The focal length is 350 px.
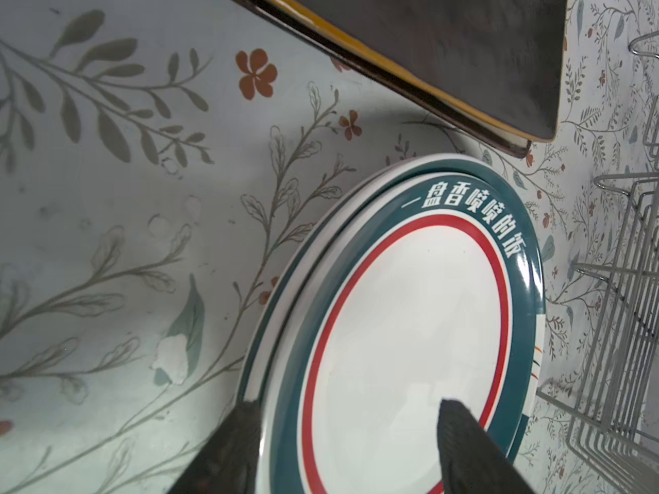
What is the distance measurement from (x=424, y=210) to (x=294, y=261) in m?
0.066

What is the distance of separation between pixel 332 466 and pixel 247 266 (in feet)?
0.284

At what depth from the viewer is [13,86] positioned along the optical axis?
91mm

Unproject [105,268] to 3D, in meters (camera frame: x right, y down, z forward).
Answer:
(-0.067, 0.006, 0.109)

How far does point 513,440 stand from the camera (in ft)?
0.703

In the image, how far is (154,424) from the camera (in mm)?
125

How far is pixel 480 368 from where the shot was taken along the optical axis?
0.677 ft

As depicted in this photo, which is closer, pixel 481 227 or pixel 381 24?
pixel 381 24

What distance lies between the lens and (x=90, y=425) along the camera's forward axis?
11.4cm

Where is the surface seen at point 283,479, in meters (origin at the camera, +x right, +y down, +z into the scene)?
(-0.015, 0.073, 0.124)

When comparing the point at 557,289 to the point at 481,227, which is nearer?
the point at 481,227

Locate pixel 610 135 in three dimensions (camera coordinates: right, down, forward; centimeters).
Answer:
(28.5, -10.6, 32.6)

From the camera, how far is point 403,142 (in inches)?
6.68

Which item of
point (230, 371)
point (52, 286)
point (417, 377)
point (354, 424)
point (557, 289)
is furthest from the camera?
point (557, 289)

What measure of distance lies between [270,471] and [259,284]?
0.058 m

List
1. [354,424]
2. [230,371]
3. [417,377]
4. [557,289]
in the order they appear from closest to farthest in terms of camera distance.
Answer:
[230,371] → [354,424] → [417,377] → [557,289]

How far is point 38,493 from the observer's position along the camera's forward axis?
0.359ft

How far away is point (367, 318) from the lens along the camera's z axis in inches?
6.01

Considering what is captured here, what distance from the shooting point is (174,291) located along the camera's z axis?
0.397 feet

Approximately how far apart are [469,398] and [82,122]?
0.218 m

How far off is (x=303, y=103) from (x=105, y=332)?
0.100 metres

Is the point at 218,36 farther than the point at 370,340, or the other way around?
the point at 370,340

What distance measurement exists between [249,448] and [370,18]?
0.408 ft
